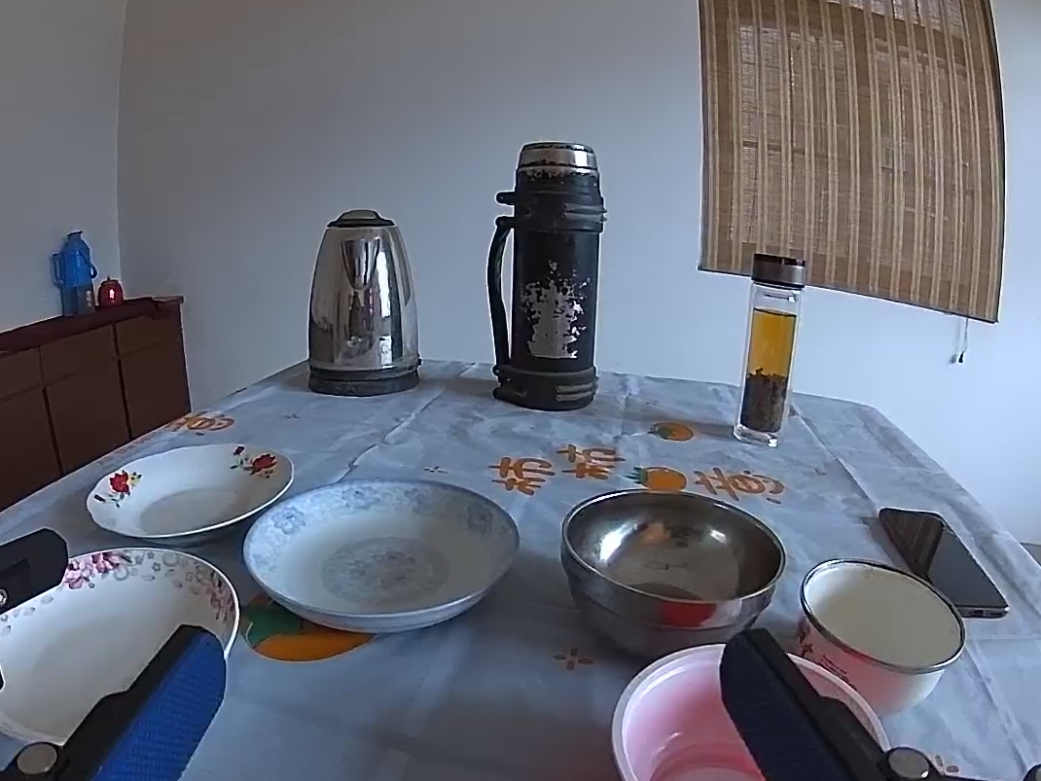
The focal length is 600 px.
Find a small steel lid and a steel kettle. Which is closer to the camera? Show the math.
Small steel lid: pixel (775, 269), depth ≈ 57.0 cm
Steel kettle: pixel (365, 300), depth ≈ 76.7 cm
Depths: 57.0 < 76.7
Closer: small steel lid
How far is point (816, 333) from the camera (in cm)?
173.8
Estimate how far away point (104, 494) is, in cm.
42.9
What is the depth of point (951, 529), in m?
0.416
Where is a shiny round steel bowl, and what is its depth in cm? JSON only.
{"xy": [667, 572], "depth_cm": 33.5}
